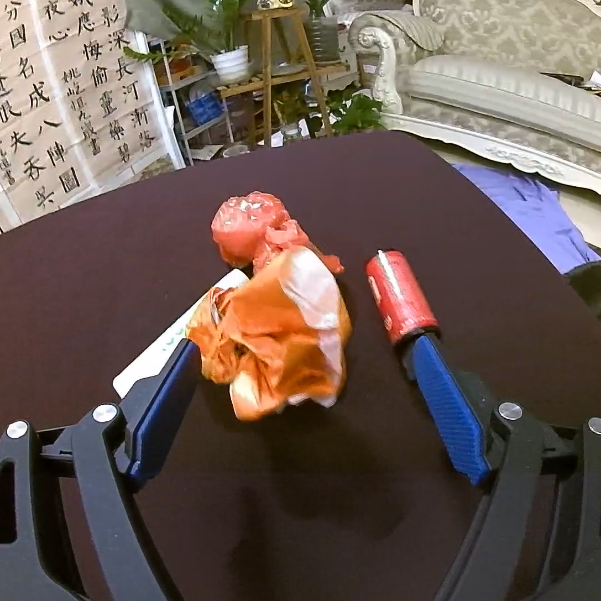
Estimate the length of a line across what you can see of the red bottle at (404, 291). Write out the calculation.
Real span ~ 2.3 cm
Opposite edges: (376, 302), (420, 286)
Span in pixels = sqrt((420 - 376)**2 + (302 - 286)**2) = 47 px
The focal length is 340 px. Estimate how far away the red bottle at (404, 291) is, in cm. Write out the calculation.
Distance = focal length * real span / span in pixels = 340 * 2.3 / 47 = 16.6 cm
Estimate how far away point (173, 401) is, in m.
0.086
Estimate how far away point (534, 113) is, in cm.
109.7
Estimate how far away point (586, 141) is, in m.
1.000
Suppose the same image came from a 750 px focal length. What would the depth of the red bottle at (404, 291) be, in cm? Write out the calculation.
Distance = focal length * real span / span in pixels = 750 * 2.3 / 47 = 36.7 cm
